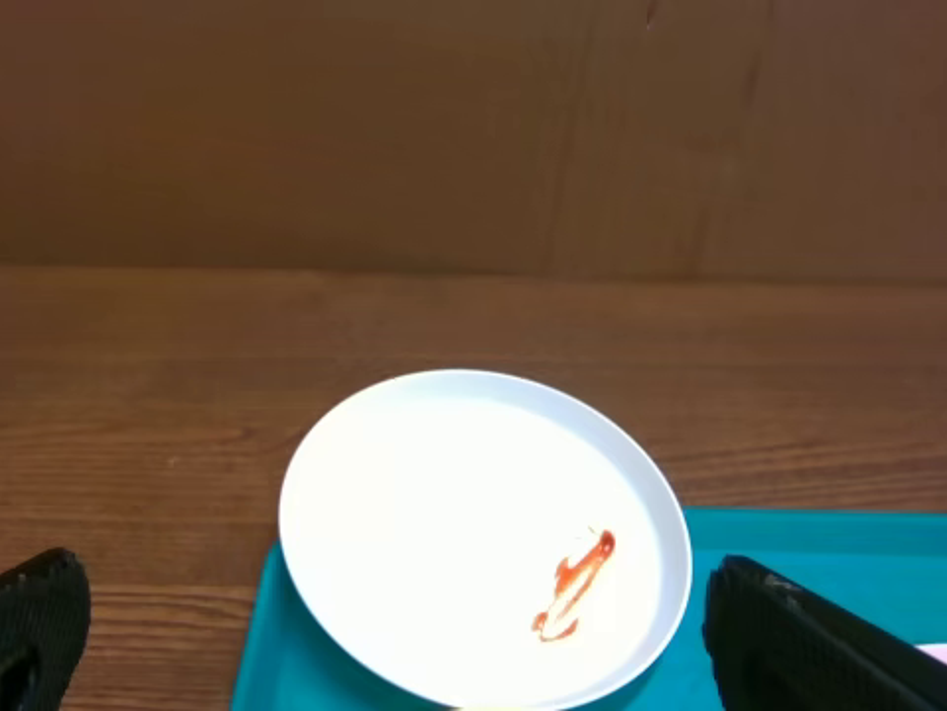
Give the horizontal offset in the image from the fingertips to the white plate seen at column 462, row 476.
A. right: 3 centimeters B. left: 3 centimeters
A
What's the distance to the tray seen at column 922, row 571 from the camera position?
A. 31 centimeters B. 55 centimeters
A
Relative to where the hand is now, is the tray left or right?
A. right B. left
A
Going 10 centimeters along the direction the fingers point: short of the white plate seen at column 462, row 476 still?
A. No B. Yes
B
